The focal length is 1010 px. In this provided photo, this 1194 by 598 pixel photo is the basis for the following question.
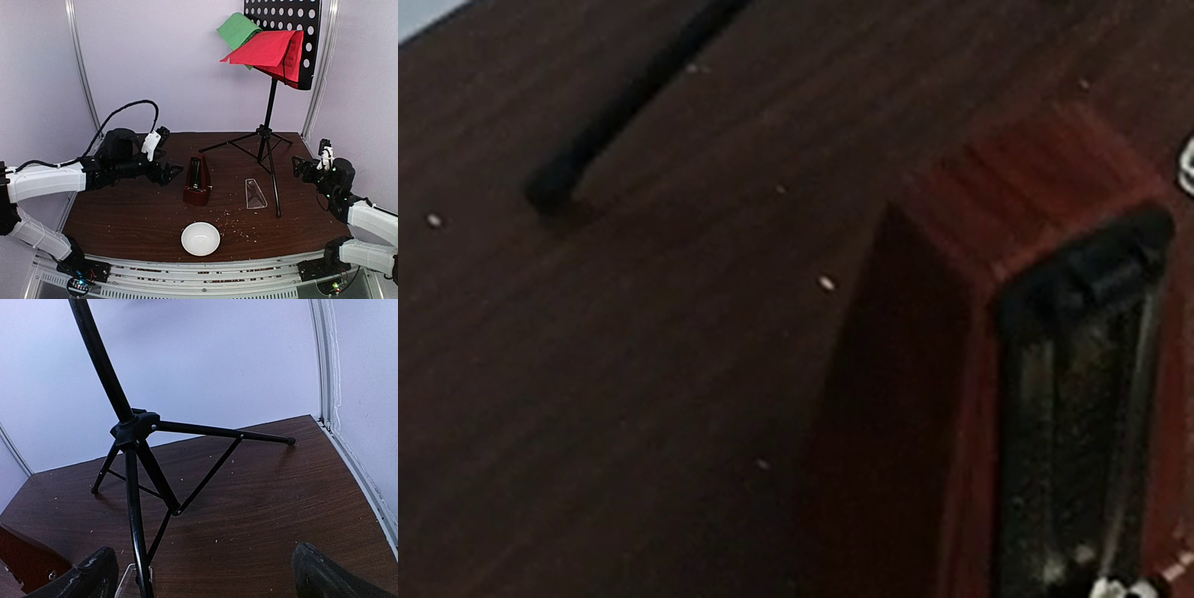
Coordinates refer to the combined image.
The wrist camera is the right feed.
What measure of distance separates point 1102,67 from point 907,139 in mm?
104

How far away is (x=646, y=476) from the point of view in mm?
344

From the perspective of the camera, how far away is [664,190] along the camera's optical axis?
424mm

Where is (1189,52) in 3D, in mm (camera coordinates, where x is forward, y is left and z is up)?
(448, -188, 118)

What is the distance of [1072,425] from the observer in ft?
0.546

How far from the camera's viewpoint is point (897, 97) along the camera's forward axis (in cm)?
44.6

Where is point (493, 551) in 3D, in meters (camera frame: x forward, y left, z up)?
(0.332, 0.105, -0.087)

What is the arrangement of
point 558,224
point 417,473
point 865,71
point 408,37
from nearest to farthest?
1. point 417,473
2. point 558,224
3. point 865,71
4. point 408,37

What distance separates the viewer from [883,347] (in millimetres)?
171

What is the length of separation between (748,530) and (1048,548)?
15.3 centimetres

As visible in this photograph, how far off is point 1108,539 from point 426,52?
0.435 m

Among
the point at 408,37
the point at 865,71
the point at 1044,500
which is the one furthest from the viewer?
the point at 408,37

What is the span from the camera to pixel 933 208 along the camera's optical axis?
146 millimetres

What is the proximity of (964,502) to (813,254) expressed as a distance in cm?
23.1

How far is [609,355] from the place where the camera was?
376 mm

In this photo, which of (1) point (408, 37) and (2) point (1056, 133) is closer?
(2) point (1056, 133)

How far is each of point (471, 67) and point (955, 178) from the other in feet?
1.323

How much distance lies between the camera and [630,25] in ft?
1.620

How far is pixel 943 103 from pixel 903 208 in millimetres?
304

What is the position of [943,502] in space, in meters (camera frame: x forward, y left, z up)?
(0.171, -0.025, -0.035)

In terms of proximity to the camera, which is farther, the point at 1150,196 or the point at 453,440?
the point at 453,440

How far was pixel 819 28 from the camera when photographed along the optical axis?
47.9 cm
